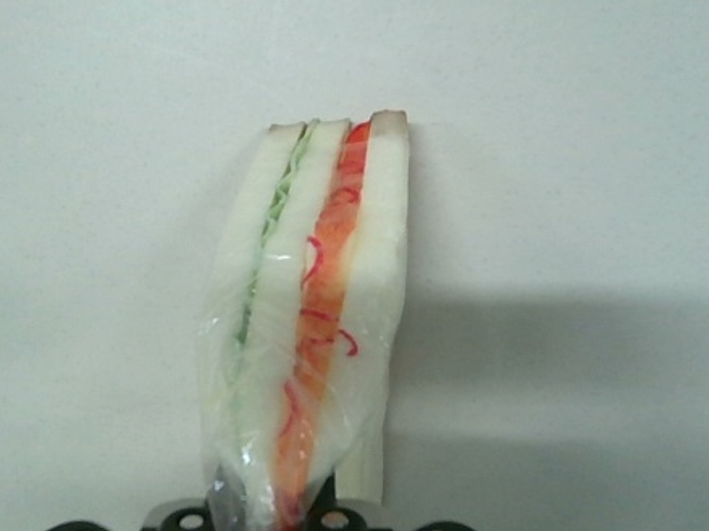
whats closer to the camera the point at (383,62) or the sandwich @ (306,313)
the sandwich @ (306,313)
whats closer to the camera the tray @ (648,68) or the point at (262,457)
the point at (262,457)
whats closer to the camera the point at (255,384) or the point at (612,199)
the point at (255,384)
